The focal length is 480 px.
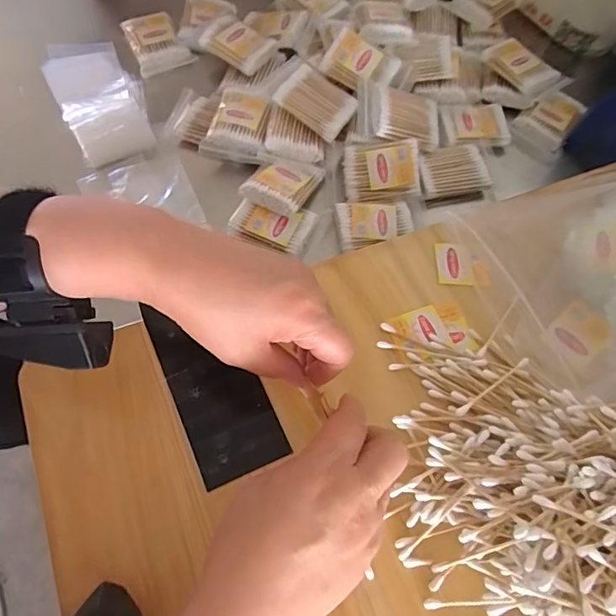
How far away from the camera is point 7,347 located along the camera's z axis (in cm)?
28.1

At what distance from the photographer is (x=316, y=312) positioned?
26.7cm

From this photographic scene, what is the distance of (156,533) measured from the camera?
29.9cm

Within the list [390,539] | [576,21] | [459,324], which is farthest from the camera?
[576,21]

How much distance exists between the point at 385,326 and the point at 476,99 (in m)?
0.330

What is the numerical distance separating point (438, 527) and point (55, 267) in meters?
0.275

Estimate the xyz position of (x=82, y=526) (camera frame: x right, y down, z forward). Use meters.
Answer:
(-0.141, 0.137, 0.299)

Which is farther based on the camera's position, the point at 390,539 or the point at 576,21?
the point at 576,21

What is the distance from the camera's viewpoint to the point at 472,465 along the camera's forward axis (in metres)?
0.310

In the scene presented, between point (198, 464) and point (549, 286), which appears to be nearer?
point (198, 464)

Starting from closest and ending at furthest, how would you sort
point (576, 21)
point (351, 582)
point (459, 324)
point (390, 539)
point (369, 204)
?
1. point (351, 582)
2. point (390, 539)
3. point (459, 324)
4. point (369, 204)
5. point (576, 21)

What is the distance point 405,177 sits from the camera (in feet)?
1.526

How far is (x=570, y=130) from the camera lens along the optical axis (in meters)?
0.523

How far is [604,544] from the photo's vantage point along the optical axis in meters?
0.263

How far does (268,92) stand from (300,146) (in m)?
0.070

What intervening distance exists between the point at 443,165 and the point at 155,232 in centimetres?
33.9

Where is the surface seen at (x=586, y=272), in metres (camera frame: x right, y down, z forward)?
(0.220, -0.028, 0.377)

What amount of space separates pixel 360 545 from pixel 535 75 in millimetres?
520

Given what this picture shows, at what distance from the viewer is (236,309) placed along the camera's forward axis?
0.256 m

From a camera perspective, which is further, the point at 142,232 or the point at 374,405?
the point at 374,405

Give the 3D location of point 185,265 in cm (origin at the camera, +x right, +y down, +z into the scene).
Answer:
(-6.5, -2.3, 25.6)

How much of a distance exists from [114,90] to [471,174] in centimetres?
37.4

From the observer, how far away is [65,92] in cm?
49.0
